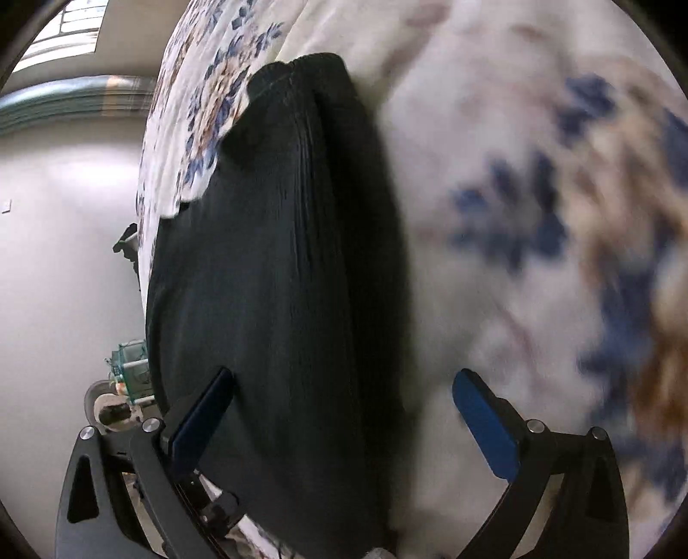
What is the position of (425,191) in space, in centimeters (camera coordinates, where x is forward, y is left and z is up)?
(8.4, -2.9, 3.6)

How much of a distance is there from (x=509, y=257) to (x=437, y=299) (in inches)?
1.15

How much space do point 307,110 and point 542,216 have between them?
0.095m

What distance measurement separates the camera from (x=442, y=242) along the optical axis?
83 millimetres

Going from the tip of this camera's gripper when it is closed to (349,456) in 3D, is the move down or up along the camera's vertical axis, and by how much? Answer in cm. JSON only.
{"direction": "down", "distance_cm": 2.6}

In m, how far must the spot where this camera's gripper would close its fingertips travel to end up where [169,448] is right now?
0.092

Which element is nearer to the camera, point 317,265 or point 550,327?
point 550,327

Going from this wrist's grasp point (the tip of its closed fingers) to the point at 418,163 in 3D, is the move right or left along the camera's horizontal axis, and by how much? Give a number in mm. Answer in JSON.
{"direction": "right", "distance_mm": 26}

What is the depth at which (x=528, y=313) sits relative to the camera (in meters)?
0.066

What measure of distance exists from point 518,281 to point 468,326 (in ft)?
0.075

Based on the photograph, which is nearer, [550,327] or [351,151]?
[550,327]

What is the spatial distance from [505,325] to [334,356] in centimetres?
5.8

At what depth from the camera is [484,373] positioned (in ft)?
0.250

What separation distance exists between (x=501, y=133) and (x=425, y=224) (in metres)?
0.043

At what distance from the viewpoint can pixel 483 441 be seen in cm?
6.5

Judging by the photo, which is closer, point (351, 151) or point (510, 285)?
point (510, 285)

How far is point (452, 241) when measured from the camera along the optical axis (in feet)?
0.265

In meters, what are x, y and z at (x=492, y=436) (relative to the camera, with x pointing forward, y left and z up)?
(0.060, -0.045, -0.043)

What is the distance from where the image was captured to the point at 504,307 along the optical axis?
71 mm

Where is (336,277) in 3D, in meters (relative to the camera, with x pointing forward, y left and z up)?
(0.089, 0.002, 0.005)

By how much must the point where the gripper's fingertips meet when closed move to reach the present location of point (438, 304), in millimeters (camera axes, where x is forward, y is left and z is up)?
(-43, -32, 32)

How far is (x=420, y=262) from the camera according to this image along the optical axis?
0.090 m

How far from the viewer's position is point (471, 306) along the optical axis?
3.10 inches

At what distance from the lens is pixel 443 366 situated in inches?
3.43
